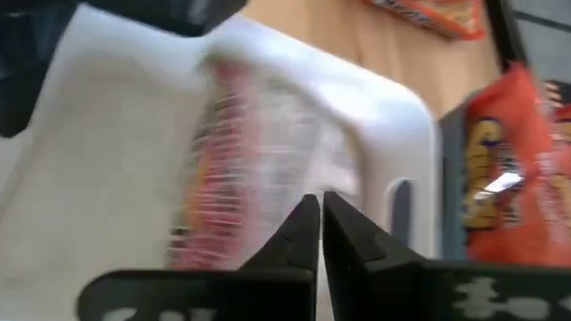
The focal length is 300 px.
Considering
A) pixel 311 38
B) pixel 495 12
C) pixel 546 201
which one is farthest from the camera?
pixel 495 12

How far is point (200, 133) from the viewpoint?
198 millimetres

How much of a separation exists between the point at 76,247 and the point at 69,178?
38 millimetres

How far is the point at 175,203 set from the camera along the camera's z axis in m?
0.185

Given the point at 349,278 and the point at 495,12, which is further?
the point at 495,12

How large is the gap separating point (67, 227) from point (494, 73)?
0.405 meters

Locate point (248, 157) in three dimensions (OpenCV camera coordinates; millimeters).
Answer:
(-24, -2, 198)

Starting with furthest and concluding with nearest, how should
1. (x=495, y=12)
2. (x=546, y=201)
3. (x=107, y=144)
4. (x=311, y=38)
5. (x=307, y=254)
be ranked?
(x=495, y=12), (x=311, y=38), (x=107, y=144), (x=546, y=201), (x=307, y=254)

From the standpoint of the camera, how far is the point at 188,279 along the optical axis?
36 mm

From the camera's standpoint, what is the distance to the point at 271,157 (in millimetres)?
203

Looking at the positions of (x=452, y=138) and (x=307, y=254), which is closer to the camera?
(x=307, y=254)

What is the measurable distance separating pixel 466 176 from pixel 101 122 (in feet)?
0.717

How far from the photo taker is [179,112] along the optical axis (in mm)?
201

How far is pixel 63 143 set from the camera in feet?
0.571

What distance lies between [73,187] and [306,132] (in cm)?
14.5

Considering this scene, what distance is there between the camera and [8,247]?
0.153 meters

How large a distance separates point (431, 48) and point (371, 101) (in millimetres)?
151

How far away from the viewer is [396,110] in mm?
203

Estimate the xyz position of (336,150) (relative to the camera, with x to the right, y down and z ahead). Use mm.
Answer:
(36, -7, 220)

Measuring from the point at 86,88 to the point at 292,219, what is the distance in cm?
17.1

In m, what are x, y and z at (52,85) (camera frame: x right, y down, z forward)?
(-0.138, -0.044, 0.180)

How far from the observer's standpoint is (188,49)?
20.9 centimetres
